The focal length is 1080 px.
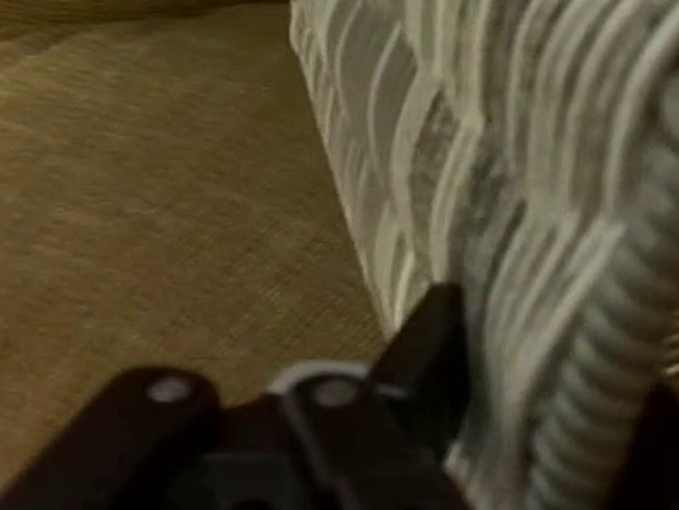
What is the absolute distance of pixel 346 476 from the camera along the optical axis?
4.21 inches

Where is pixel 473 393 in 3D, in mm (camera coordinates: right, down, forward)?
(16, 16, 129)

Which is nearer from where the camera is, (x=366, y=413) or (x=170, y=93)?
(x=366, y=413)

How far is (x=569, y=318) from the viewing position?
0.12 meters

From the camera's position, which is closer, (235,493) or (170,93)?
(235,493)

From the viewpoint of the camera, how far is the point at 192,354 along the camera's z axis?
1.567ft

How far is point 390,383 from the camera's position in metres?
0.13

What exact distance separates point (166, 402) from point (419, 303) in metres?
0.05

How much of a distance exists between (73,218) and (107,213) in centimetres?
1.9

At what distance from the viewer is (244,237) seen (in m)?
0.50

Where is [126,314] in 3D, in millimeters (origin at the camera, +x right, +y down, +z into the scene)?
(-100, 28, 502)

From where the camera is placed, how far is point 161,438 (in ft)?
0.38

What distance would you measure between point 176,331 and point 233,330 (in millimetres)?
29

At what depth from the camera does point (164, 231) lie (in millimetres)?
517

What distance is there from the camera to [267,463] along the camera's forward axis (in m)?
0.11

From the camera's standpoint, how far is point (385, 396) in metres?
0.13

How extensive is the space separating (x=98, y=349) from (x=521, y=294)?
397mm

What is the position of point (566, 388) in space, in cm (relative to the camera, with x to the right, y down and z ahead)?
(2.4, 1.4, 11.8)

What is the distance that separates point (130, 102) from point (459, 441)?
487mm

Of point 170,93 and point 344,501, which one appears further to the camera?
point 170,93
